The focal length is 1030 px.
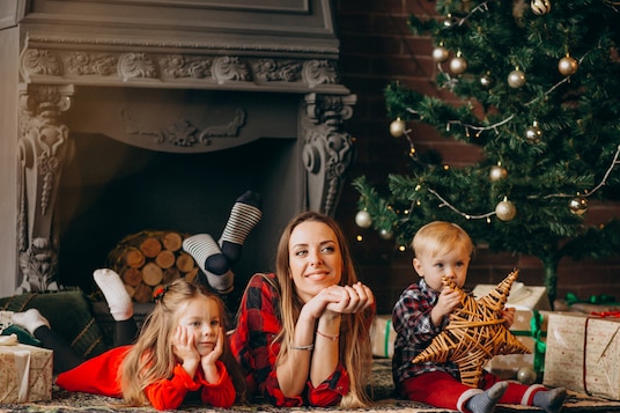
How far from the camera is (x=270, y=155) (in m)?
4.42

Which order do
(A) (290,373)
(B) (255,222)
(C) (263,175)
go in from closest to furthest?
(A) (290,373) → (B) (255,222) → (C) (263,175)

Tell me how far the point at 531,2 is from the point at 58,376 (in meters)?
2.20

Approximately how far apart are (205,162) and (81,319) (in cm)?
101

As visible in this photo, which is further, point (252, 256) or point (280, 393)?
point (252, 256)

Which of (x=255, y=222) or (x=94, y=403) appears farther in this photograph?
(x=255, y=222)

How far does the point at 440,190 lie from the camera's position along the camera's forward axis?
13.6 feet

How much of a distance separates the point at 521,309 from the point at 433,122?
0.88m

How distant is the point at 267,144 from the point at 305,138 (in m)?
0.28

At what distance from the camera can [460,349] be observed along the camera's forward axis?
10.0 ft

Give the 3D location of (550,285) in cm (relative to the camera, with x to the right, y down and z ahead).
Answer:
(101, 33, 433)

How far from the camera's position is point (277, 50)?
13.5 ft

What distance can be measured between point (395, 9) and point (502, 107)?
40.6 inches

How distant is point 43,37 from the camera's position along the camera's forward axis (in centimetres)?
381

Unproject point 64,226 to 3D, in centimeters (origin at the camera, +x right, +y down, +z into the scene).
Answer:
(-104, 8, 433)

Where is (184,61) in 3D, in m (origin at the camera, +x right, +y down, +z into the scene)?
(-0.49, -0.56, 4.01)

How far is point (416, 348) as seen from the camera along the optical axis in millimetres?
3206

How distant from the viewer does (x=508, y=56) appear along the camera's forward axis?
13.4 feet

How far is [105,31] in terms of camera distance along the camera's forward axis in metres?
3.93

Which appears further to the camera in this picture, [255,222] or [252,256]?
[252,256]

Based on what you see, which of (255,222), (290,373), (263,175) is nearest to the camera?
(290,373)

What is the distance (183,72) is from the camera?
158 inches

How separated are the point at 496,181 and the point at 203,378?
1.52 meters
